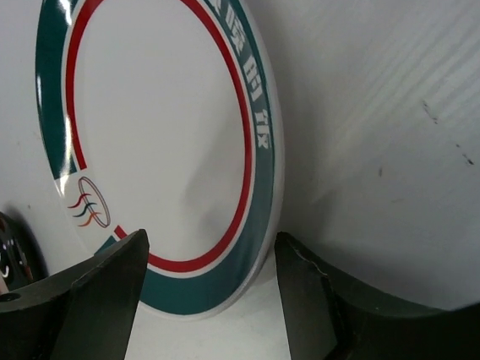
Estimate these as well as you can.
the green-and-red-rimmed plate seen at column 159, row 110 along-axis offset from fingertips: 68 mm.
lateral correction for the green-and-red-rimmed plate: Left.
